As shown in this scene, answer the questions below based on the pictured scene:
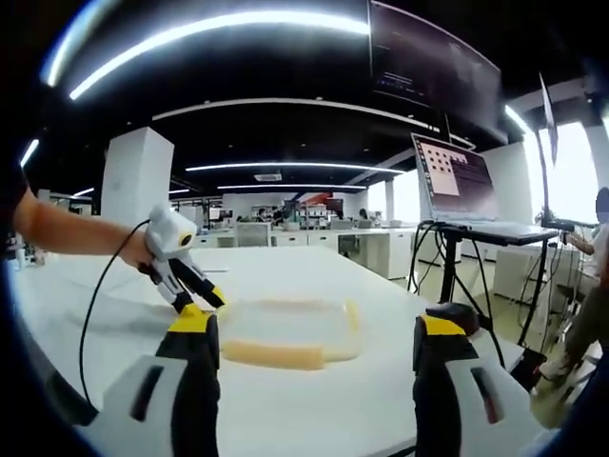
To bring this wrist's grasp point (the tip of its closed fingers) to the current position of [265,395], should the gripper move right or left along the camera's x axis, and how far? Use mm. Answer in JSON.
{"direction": "left", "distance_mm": 57}

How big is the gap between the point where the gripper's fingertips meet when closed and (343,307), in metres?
0.231

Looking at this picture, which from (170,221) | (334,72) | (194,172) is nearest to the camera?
(170,221)

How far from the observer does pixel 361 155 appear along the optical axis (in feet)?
15.641

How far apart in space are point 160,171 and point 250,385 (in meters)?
4.065

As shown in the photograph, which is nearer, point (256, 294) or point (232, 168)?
point (256, 294)

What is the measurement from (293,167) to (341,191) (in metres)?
1.484

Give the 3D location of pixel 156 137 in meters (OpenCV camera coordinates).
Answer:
(-2.862, -1.714, 2.459)

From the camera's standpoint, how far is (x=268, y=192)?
5406 mm

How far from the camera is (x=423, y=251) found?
3.884m

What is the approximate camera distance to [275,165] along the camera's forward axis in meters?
4.874

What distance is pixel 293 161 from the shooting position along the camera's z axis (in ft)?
16.094

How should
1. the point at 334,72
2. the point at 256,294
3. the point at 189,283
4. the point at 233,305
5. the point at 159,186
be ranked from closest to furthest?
the point at 189,283
the point at 233,305
the point at 256,294
the point at 334,72
the point at 159,186

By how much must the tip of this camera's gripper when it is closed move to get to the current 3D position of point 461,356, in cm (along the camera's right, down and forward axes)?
(5.1, -0.2, -7.1)

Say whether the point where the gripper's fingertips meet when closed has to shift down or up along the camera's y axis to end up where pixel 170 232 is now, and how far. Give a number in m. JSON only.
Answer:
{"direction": "up", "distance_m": 0.055}

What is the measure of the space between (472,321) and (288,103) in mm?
3400

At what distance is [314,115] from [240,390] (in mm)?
3683

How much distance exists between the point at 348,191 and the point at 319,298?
5.352 m

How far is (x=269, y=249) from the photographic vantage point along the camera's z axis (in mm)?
1132

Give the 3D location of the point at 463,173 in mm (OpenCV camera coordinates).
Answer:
(443, -176, 462)

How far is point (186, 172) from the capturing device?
4697 millimetres

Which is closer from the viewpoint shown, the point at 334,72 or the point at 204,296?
the point at 204,296

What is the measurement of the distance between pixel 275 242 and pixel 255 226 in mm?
354

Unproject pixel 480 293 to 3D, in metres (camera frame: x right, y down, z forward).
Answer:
(2.139, 0.793, 1.872)

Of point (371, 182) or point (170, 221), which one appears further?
point (371, 182)

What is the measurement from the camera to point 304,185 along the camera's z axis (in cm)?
564.0

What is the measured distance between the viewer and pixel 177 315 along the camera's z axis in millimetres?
269
